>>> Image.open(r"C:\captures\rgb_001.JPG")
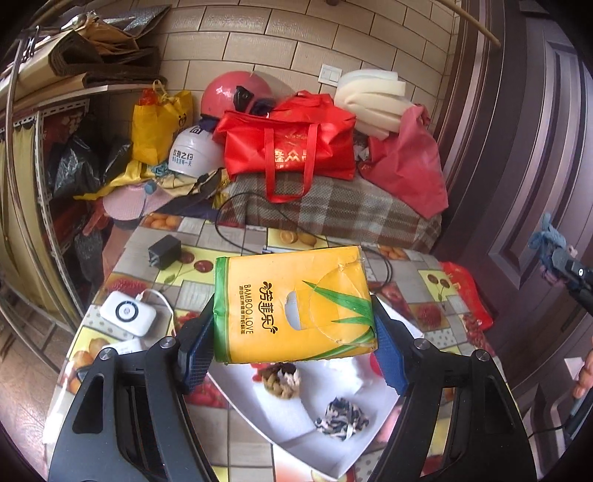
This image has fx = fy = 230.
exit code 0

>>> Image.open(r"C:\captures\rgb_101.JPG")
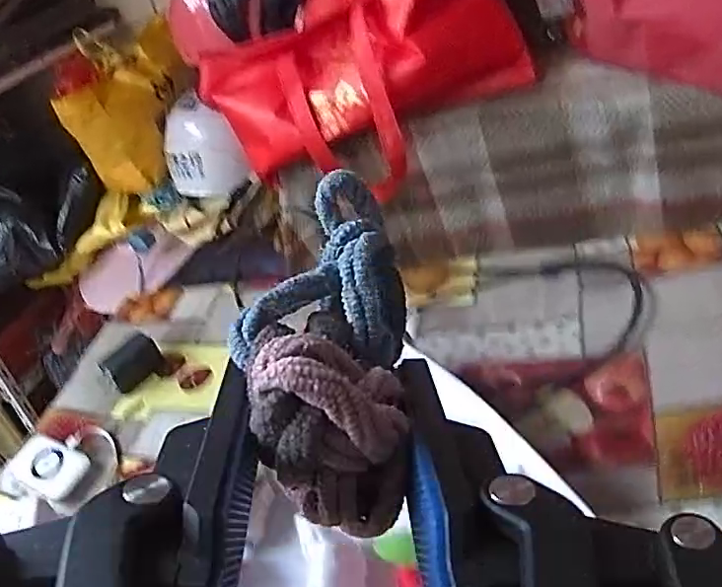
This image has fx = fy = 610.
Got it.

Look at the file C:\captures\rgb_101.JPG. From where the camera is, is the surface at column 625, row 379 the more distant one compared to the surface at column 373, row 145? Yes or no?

no

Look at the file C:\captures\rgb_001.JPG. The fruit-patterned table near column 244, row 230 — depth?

The fruit-patterned table near column 244, row 230 lies at roughly 0.550 m from the camera.

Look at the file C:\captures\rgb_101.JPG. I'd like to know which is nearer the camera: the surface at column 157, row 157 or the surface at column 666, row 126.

Between the surface at column 157, row 157 and the surface at column 666, row 126, the one closer to the camera is the surface at column 666, row 126.

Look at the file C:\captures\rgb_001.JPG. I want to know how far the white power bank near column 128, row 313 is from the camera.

The depth of the white power bank near column 128, row 313 is 0.272 m.

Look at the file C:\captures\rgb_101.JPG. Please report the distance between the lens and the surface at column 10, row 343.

The distance between the lens and the surface at column 10, row 343 is 1.144 m.

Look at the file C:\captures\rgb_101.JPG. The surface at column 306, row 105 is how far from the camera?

The surface at column 306, row 105 sits 0.681 m from the camera.

